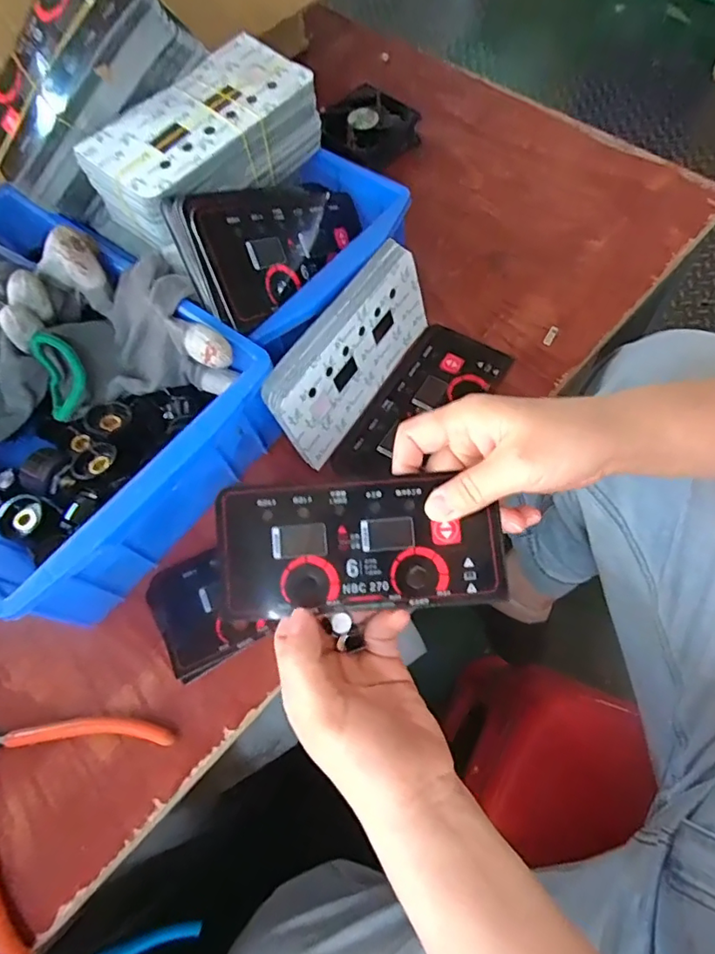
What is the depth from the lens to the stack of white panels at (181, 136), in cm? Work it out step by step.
Opposite edges: (108, 213), (312, 72)
Physical size across the line of sight: about 17.2 cm
Size in pixels = sqrt((312 - 108)^2 + (213 - 72)^2) = 248 px
Focal length: about 530 px
Depth = focal length * physical size / size in pixels = 530 * 17.2 / 248 = 36.8 cm
